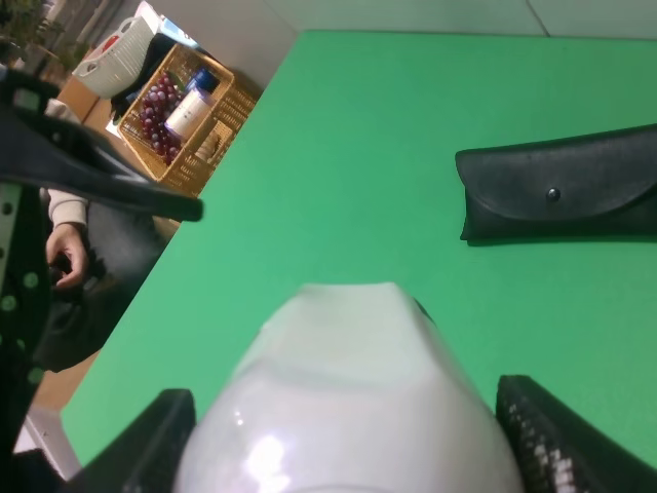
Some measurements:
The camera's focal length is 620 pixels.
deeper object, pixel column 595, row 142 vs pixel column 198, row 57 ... Pixel column 198, row 57
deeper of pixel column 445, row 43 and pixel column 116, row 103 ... Pixel column 116, row 103
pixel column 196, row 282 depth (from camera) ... 0.787 m
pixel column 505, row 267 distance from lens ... 0.499 m
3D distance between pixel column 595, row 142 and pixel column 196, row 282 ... 0.506 m
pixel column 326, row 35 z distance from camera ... 0.896 m
